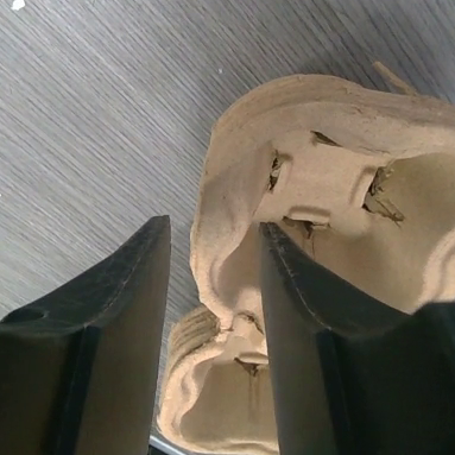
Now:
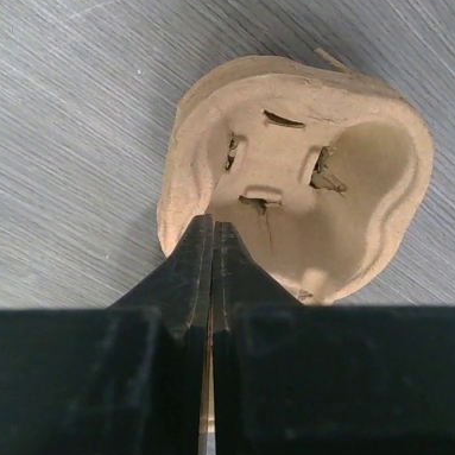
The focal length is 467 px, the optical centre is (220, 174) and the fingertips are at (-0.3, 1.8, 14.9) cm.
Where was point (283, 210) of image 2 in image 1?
[331, 233]
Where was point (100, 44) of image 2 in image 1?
[185, 34]
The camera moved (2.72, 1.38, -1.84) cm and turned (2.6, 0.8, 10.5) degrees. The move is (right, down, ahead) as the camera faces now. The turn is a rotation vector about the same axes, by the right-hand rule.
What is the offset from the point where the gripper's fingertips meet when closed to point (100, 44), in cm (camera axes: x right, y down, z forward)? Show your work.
Match in image 1: (185, 34)
Lens distortion: small
Without the rotation = (185, 34) rotated by (-2.6, -0.8, -10.5) degrees = (156, 66)
Shift in x = 156 − 100 = 56 px
Pixels from centre = 156 − 220 = -64 px
Depth = (focal length × move right − pixels from centre × move ahead) / shift = (467 × 2.72 − (-64) × (-1.84)) / 56 = (1270.24 − 117.76) / 56 = 1152.48 / 56 = 20.6 cm
Right of the camera = (x − centre x) × depth / focal length = (100 − 220) × 20.6 / 467 = -5.3 cm
Down from the camera = (y − centre y) × depth / focal length = (44 − 174) × 20.6 / 467 = -5.7 cm
From the fingertips = (right, down, depth) − fingertips = (-5.3, -5.7, 20.6) − (-0.3, 1.8, 14.9) = (-5.0, -7.5, 5.7) cm
Is that point where the fingertips would close? no
